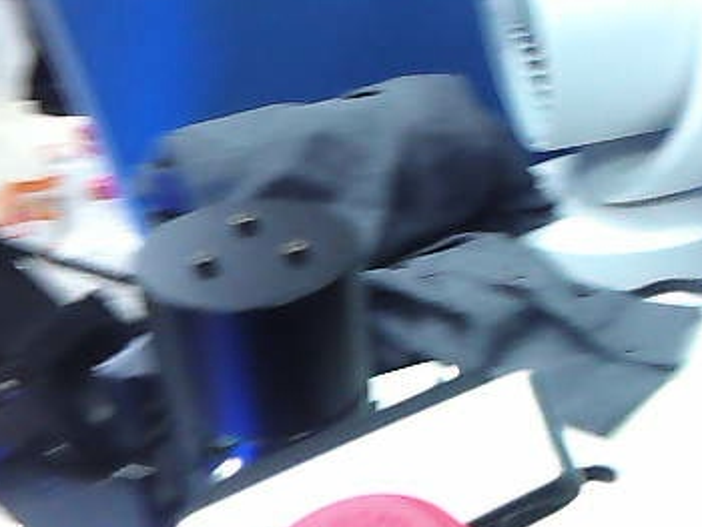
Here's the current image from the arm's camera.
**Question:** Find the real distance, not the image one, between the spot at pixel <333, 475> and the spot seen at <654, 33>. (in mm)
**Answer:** About 405 mm apart.

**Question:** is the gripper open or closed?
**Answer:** you can't tell, since no gripper fingers or jaws are clearly visible in the photo.

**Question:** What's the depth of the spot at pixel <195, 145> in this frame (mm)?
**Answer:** 534 mm, roughly.

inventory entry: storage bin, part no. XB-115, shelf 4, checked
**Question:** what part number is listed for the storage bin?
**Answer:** the part number listed is XB-115.

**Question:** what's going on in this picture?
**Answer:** it's a blurry, tilted close-up of a black cylinder in front of crumpled dark grey fabric, with a big blue surface behind, a white rounded object at the right and a pinkish-red round thing at the bottom.

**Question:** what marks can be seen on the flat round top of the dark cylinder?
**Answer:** it has three small screw-like dots on it.

